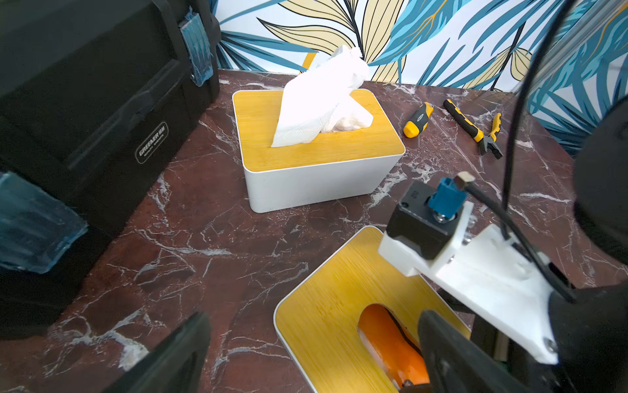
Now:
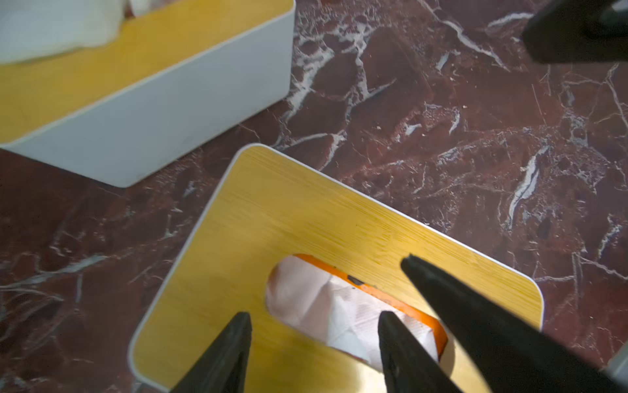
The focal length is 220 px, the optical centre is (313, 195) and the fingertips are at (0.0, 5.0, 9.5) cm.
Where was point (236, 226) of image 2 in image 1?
[351, 267]
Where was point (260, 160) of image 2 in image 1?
[375, 237]
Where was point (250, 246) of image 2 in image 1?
[355, 281]
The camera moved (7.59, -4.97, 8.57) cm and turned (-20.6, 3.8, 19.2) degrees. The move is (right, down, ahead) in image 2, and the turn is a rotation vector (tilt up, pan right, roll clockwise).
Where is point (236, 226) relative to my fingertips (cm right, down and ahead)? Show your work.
Same point in image 1: (351, 267)
Lens distortion: small
With the camera's turn undone = (351, 267) rotated by (20.6, -3.8, -19.2) degrees = (343, 173)
Disparity in x = 343 − 236 = 107 px
Pixels from centre = 343 − 313 = 30 px
Depth = (focal length × move right − pixels from centre × move ahead) ÷ disparity = (220 × 7.59 − 30 × 8.57) ÷ 107 = (1669.8 − 257.1) ÷ 107 = 1412.7 ÷ 107 = 13.2 cm
Right of the camera ≈ -4.6 cm
Down from the camera ≈ 1.7 cm
From the fingertips = (right, down, depth) − fingertips = (-4.6, 1.7, 13.2) − (0.0, 5.0, 9.5) = (-4.6, -3.3, 3.7) cm
Between the fingers? no
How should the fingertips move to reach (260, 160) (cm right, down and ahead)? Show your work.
Same point in image 1: (375, 237)
Lens distortion: small
With the camera's turn undone = (375, 237) rotated by (20.6, -3.8, -19.2) degrees = (357, 138)
Disparity in x = 357 − 260 = 97 px
Pixels from centre = 357 − 313 = 44 px
Depth = (focal length × move right − pixels from centre × move ahead) ÷ disparity = (220 × 7.59 − 44 × 8.57) ÷ 97 = (1669.8 − 377.08) ÷ 97 = 1292.72 ÷ 97 = 13.3 cm
Right of the camera = (x − centre x) × depth ÷ focal length = (260 − 313) × 13.3 ÷ 220 = -3.2 cm
Down from the camera = (y − centre y) × depth ÷ focal length = (160 − 195) × 13.3 ÷ 220 = -2.1 cm
From the fingertips = (right, down, depth) − fingertips = (-3.2, -2.1, 13.3) − (0.0, 5.0, 9.5) = (-3.2, -7.1, 3.8) cm
Between the fingers? no
